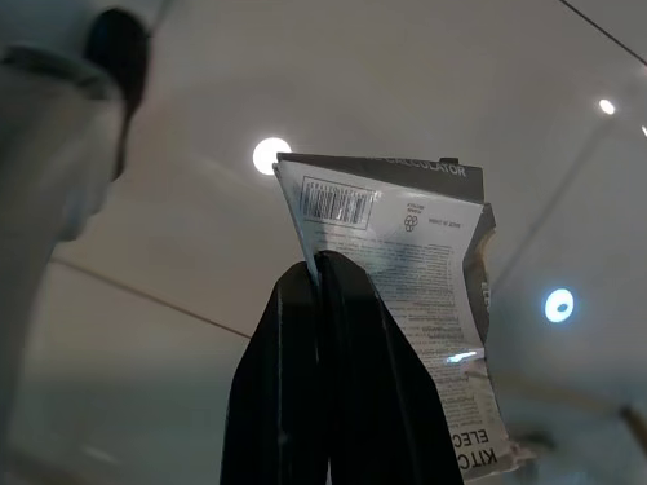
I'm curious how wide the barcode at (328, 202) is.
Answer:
It measures about 1.0 cm.
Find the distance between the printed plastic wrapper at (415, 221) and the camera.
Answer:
Roughly 14.8 cm.
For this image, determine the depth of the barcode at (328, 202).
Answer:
It's about 13.5 cm away.
